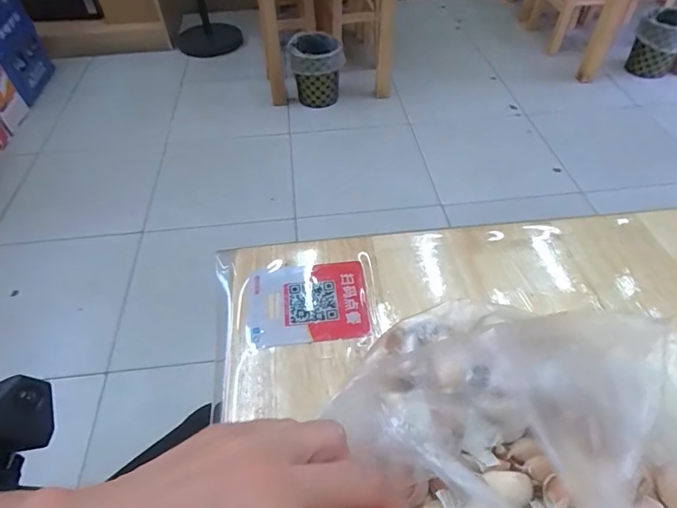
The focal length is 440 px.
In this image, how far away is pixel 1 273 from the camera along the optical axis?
59.91 inches

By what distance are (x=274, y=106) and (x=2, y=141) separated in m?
1.171

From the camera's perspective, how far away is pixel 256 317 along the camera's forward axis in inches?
12.85

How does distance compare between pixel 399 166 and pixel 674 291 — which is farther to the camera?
pixel 399 166

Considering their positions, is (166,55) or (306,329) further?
(166,55)

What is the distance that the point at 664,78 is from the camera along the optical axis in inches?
85.32

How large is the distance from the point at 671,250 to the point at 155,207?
1686 mm

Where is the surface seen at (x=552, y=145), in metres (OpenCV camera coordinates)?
(0.996, -0.505, 2.035)

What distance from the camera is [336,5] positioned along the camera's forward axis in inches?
86.79

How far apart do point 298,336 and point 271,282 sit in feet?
0.180

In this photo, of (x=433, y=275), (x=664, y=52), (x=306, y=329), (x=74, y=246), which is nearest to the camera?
(x=306, y=329)

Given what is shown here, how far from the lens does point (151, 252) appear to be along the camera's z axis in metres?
1.571

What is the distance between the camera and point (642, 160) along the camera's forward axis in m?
2.120

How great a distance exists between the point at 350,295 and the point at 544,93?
2190 millimetres

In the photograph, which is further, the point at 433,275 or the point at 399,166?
the point at 399,166

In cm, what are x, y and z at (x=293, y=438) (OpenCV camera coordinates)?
(-1.9, 7.7, 18.2)

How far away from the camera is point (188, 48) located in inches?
98.70

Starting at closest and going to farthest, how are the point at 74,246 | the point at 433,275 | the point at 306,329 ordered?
the point at 306,329, the point at 433,275, the point at 74,246

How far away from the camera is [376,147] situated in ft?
6.489

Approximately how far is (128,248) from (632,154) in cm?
230.2

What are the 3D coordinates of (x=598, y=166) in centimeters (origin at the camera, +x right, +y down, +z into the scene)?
(124.3, -41.6, 209.1)

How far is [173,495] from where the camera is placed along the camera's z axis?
0.515 feet

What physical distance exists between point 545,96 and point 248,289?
2.216 m
